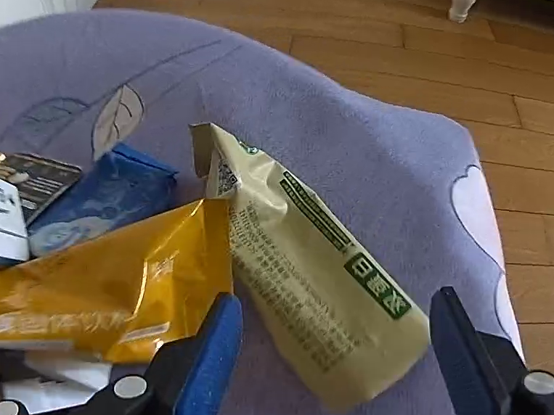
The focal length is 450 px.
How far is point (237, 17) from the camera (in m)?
1.20
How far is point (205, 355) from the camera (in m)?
0.08
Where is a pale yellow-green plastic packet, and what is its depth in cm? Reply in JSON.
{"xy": [303, 265], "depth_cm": 15.3}
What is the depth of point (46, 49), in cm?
24.5
